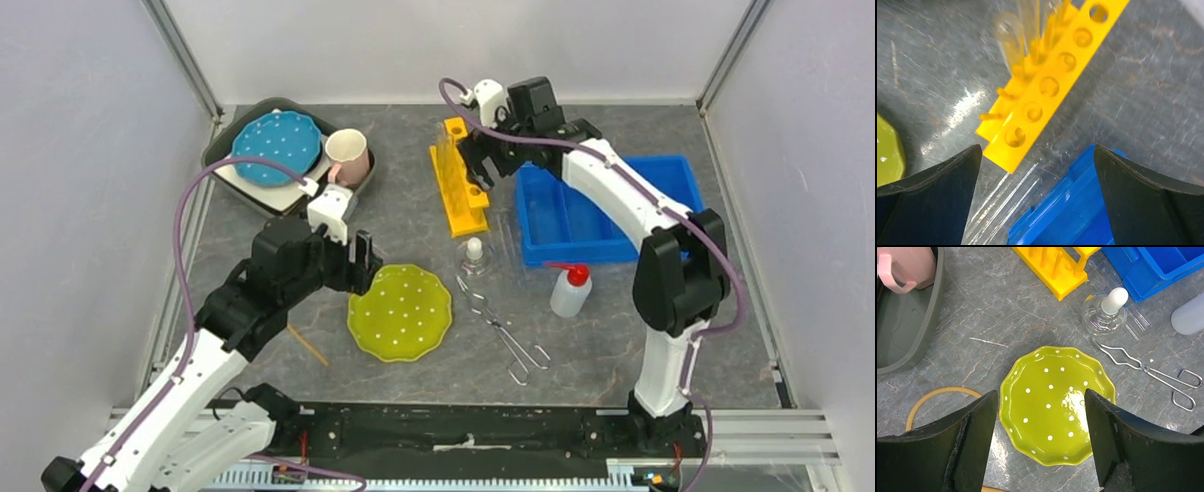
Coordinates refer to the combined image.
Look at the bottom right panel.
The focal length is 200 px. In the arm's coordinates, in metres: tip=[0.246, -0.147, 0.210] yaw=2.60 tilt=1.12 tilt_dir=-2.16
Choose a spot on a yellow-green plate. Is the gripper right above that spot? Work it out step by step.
Yellow-green plate: pixel (1056, 402)
Going straight down, the gripper lands at: (1031, 408)
Gap right in the image ≈ 0.040 m
Gap up in the image ≈ 0.009 m
Image right, in the arm's axes = (cos(yaw), sin(yaw)) = (cos(2.60), sin(2.60)) = (-0.857, 0.516)
Image up, in the arm's axes = (-sin(yaw), cos(yaw)) = (-0.516, -0.857)
Move = gap right × image right + gap up × image up = 0.040 × (-0.857, 0.516) + 0.009 × (-0.516, -0.857) = (-0.039, 0.013) m
New position = tip + move = (0.246, -0.147) + (-0.039, 0.013) = (0.207, -0.134) m
Distance to move = √((-0.039)² + 0.013²) = 0.041 m
Lined up (within 0.02 m)? 0.041 ≥ 0.02, so no
